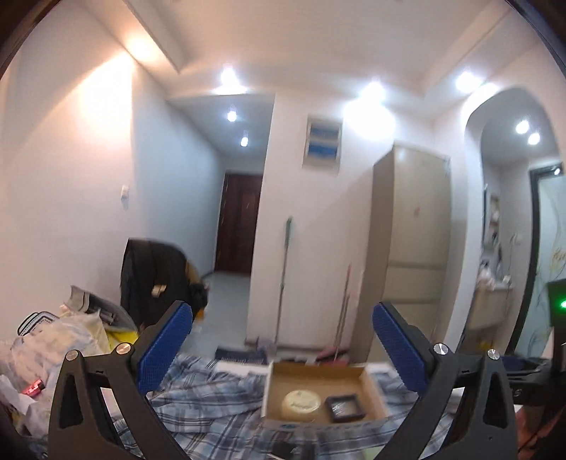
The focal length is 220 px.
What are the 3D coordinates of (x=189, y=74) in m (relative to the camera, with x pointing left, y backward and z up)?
(0.899, -1.512, 1.586)

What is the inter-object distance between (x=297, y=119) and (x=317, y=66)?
548mm

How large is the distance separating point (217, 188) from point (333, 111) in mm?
3018

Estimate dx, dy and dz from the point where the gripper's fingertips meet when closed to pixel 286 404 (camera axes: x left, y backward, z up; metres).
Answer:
(-0.007, -0.174, -0.259)

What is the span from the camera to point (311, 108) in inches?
68.48

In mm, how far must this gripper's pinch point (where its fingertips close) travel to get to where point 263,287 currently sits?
1700

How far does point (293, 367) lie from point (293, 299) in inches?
52.70

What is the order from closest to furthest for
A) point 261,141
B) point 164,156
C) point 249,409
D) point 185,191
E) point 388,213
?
point 249,409 < point 388,213 < point 164,156 < point 185,191 < point 261,141

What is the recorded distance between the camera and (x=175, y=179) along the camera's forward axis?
2.498 m

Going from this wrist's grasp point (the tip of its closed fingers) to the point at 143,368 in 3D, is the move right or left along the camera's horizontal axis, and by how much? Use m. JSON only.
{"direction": "left", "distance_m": 0.051}

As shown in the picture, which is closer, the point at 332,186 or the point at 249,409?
the point at 249,409

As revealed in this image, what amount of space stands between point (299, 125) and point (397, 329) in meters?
1.977

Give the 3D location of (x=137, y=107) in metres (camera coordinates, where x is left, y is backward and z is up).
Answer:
(1.363, -1.417, 1.230)

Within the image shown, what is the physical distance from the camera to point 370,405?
0.341m

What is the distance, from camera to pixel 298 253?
5.803 ft

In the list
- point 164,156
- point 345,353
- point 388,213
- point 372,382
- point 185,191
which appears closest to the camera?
point 372,382

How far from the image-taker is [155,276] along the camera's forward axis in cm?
128.3

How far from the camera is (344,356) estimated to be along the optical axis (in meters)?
1.676

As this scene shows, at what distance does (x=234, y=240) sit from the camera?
14.430 ft

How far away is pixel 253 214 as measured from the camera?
171.99 inches

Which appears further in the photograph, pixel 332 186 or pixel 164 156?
pixel 164 156

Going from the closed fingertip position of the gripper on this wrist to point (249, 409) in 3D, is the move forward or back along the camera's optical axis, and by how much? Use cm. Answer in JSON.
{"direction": "forward", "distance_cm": 19.7}

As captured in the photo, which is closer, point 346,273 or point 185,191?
point 346,273

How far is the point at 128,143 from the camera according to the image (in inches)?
57.91

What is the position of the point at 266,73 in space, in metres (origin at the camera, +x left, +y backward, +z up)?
(0.151, -1.554, 1.499)

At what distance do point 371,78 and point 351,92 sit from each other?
0.935 ft

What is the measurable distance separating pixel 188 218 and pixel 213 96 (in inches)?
72.82
